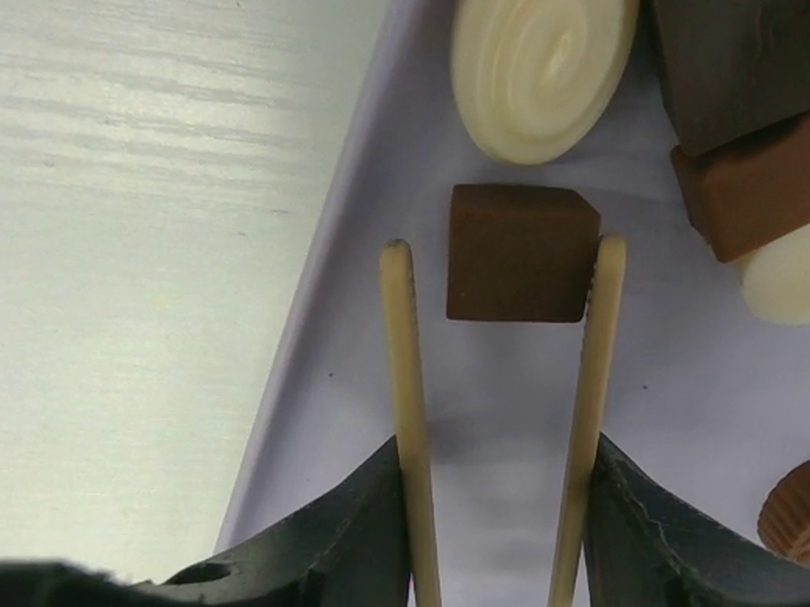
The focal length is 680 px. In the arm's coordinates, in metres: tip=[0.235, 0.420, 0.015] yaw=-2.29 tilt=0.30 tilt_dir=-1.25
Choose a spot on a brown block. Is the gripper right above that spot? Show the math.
Brown block: at (767, 184)
Going straight down, the gripper lands at: (493, 430)
Gap right in the picture ≈ 0.040 m
Gap up in the picture ≈ 0.063 m
Picture right, in the arm's axes = (cos(yaw), sin(yaw)) = (cos(-2.29), sin(-2.29)) = (-0.659, -0.752)
Picture up, in the arm's axes = (-sin(yaw), cos(yaw)) = (0.752, -0.659)
Move = gap right × picture right + gap up × picture up = 0.040 × (-0.659, -0.752) + 0.063 × (0.752, -0.659) = (0.021, -0.072) m
New position = tip + move = (0.235, 0.420) + (0.021, -0.072) = (0.256, 0.348) m
Distance to move = √(0.021² + (-0.072)²) = 0.075 m
Lined up (within 0.02 m)? 0.075 ≥ 0.02, so no
